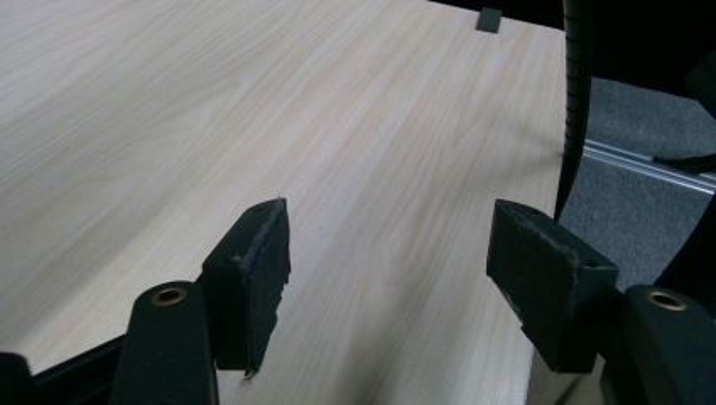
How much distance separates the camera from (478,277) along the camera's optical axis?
0.182 m

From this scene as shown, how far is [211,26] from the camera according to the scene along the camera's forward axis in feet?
1.089

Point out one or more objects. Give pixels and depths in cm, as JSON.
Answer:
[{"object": "metal rail", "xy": [650, 164], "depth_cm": 112.3}]

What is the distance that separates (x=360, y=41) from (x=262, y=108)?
0.120 meters

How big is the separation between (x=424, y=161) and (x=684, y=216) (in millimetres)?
1155

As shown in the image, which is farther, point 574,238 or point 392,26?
point 392,26

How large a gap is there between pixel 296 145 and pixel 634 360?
8.13 inches

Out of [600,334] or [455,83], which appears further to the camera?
[455,83]

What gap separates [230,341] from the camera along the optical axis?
0.236ft

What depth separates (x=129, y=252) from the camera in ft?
0.610

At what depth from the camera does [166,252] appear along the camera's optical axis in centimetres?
18.6

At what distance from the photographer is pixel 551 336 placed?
75mm

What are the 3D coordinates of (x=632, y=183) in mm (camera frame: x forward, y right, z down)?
(1078, 814, -58)

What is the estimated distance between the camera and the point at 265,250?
81 millimetres

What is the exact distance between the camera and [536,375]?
155 mm

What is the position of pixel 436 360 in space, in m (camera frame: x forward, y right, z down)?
(0.157, 0.034, 0.068)

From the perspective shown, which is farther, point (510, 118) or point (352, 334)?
point (510, 118)

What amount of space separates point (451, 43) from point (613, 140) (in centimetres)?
115.7
